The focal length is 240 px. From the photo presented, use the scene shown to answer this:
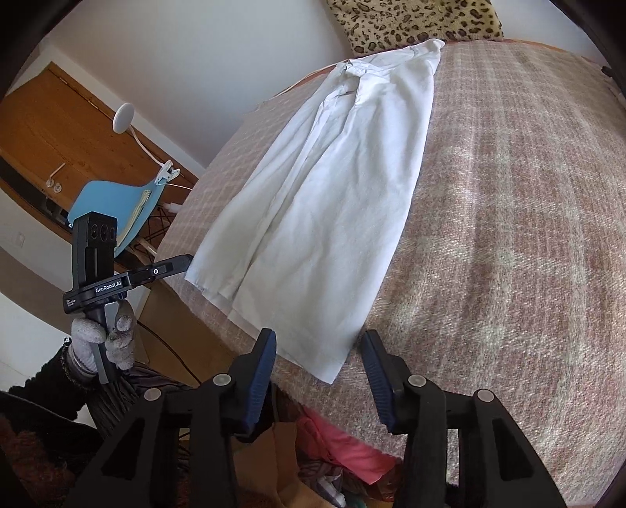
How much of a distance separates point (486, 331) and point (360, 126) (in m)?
0.222

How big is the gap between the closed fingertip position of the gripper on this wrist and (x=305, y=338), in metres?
0.016

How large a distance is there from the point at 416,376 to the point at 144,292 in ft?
6.459

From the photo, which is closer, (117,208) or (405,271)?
(405,271)

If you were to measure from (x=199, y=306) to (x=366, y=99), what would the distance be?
311 mm

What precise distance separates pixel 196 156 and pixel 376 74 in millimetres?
1653

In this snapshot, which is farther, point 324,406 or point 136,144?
point 136,144

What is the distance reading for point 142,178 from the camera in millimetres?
1176

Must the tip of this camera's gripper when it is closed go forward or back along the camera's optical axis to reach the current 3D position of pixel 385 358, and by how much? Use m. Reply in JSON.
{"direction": "back", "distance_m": 0.036}

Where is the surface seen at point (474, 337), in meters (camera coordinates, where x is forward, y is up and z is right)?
(0.096, -0.032, 0.077)

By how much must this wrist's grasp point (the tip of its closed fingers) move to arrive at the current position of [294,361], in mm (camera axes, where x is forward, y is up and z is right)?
(15, -20, -15)

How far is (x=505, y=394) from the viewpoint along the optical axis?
0.243ft

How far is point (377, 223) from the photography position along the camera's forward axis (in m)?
0.151

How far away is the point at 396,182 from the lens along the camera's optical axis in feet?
0.511

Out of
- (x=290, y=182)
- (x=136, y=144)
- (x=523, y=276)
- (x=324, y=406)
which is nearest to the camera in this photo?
(x=523, y=276)

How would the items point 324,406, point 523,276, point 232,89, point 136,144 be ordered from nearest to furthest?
point 523,276, point 324,406, point 232,89, point 136,144

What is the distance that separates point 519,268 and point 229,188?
1.241ft

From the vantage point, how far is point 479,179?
12.6 centimetres

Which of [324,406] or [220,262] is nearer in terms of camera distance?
[324,406]

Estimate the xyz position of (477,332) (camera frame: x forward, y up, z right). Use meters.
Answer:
(0.096, -0.030, 0.079)

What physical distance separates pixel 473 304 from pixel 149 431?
144mm

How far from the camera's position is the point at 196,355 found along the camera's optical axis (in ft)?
3.219

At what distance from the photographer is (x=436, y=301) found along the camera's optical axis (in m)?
0.115

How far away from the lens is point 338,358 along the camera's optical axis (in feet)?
0.417

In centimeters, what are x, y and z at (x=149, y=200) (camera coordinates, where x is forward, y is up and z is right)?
(75.2, 27.7, -65.1)

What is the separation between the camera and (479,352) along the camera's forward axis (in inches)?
3.59

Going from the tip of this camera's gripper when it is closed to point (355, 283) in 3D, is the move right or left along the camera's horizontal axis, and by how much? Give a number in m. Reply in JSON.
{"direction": "right", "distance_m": 0.023}
